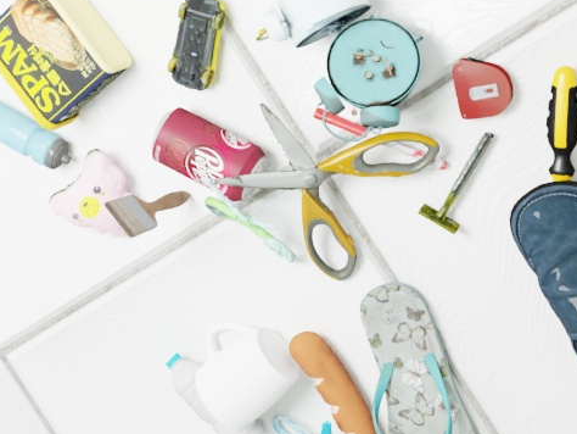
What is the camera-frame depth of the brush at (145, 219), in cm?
116.1
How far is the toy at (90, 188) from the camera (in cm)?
124.3
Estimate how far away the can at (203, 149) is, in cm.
116.6
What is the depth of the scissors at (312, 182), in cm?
111.7
